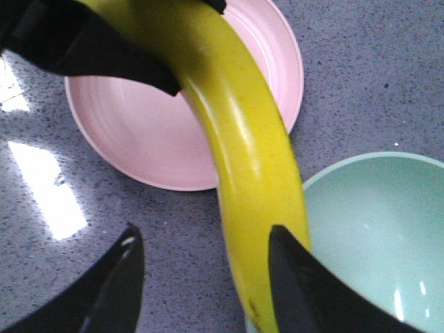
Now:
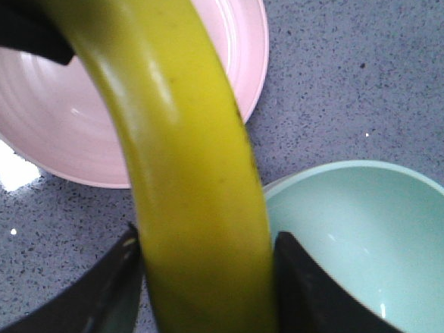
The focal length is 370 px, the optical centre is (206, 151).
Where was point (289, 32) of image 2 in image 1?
[319, 63]
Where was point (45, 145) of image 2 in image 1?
[129, 160]
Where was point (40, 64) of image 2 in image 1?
[124, 98]
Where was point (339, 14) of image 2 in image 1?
[362, 45]
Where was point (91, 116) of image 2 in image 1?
[162, 137]
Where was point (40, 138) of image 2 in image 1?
[126, 155]
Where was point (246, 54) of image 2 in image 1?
[284, 81]
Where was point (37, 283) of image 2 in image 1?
hidden
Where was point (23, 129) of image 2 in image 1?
[113, 148]
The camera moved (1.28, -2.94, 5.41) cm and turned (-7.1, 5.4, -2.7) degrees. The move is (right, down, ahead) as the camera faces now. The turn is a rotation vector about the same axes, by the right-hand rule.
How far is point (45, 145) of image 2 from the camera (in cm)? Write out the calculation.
Match in image 1: (129, 160)
Lens distortion: small
Corrected for the turn = (129, 160) rotated by (7.1, -5.4, 2.7) degrees = (92, 109)
Disparity in x = 92 − 45 = 47 px
Pixels from centre = 92 − 206 = -114 px
Depth = (focal length × move right − pixels from centre × move ahead) ÷ disparity = (370 × 1.28 − (-114) × 5.41) ÷ 47 = (473.6 − (-616.74)) ÷ 47 = 1090.34 ÷ 47 = 23.2 cm
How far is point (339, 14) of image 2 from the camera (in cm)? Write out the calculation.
Match in image 1: (362, 45)
Lens distortion: small
Corrected for the turn = (362, 45) rotated by (7.1, -5.4, 2.7) degrees = (334, 5)
Disparity in y = 5 − 14 = -9 px, too small to triangulate
Estimated depth ≈ 30.6 cm
